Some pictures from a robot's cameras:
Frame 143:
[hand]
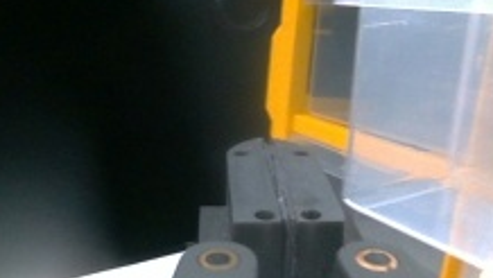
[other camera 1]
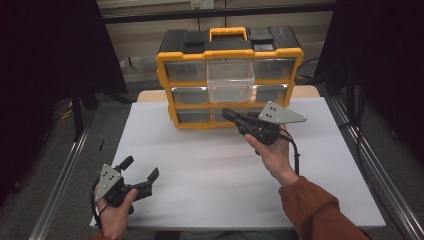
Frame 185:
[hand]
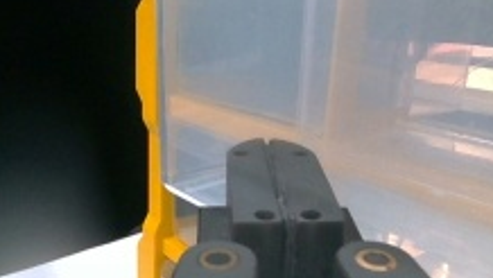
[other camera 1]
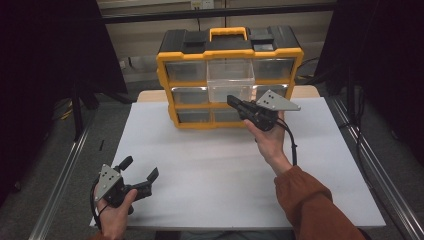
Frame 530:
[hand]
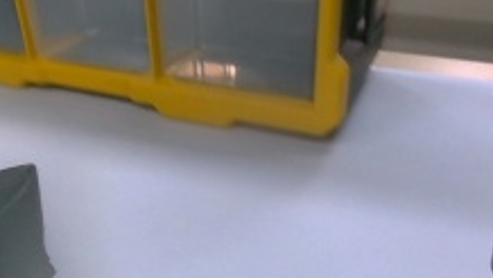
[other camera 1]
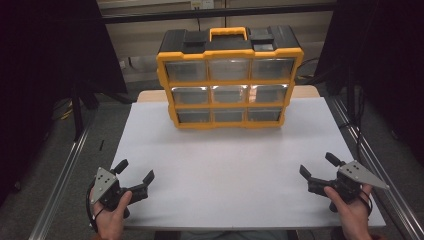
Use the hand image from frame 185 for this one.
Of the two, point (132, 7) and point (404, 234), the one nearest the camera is point (404, 234).
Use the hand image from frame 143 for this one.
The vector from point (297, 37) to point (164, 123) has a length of 1.15 m.
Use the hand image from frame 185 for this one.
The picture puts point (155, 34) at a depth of 0.29 m.
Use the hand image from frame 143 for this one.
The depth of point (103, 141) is 1.32 m.
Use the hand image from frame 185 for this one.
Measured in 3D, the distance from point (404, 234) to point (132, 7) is 1.37 m.
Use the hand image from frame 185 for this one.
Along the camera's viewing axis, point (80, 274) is 0.49 m out.
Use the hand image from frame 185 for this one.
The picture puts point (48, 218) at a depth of 1.33 m.
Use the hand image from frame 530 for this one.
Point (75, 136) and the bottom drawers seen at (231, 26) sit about 0.13 m from each other.
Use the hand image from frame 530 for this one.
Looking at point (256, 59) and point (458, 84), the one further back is point (458, 84).
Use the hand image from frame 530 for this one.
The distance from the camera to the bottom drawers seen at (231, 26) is 0.32 m.
